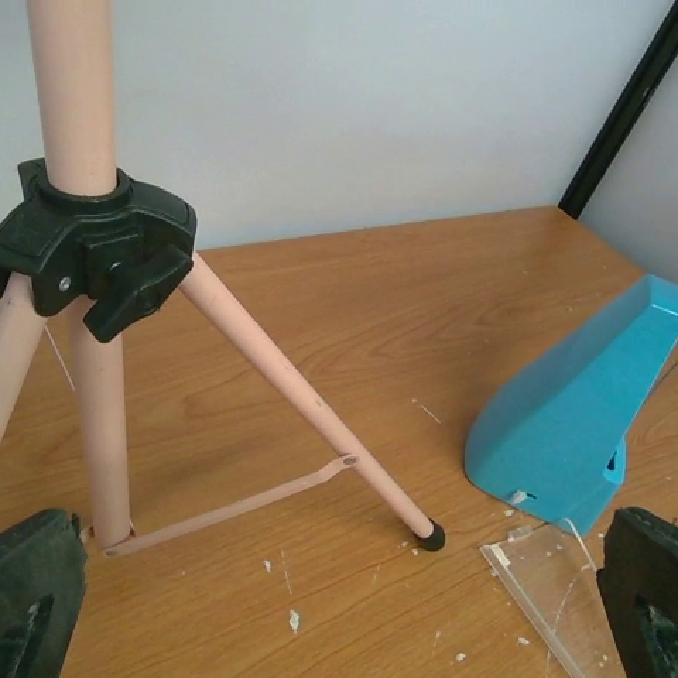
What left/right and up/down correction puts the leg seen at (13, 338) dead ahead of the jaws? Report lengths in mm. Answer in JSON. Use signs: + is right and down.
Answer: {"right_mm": -94, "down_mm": -6}
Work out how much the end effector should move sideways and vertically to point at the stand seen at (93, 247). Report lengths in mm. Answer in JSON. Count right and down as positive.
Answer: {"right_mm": -71, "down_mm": -30}
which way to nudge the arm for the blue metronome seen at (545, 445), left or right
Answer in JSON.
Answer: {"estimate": "right"}
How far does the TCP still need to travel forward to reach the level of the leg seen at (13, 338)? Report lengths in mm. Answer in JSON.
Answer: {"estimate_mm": 71}
